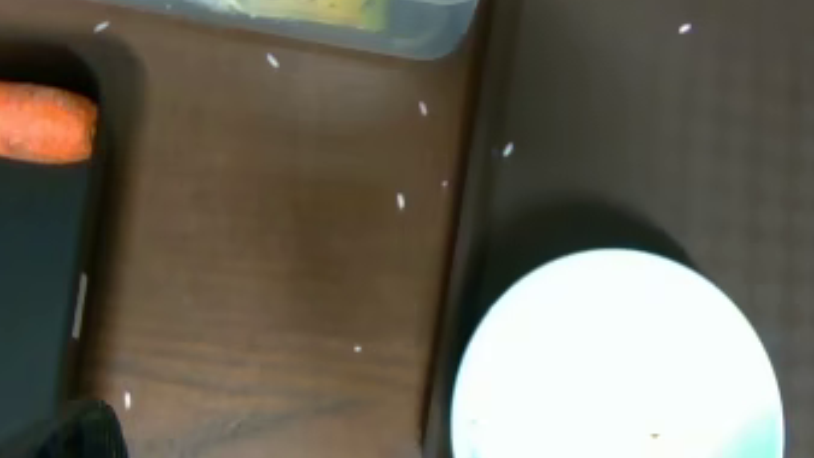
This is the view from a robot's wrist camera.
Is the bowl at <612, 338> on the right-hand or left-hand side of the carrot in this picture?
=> right
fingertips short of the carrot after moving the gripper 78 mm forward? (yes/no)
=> yes
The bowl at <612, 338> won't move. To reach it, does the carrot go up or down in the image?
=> down
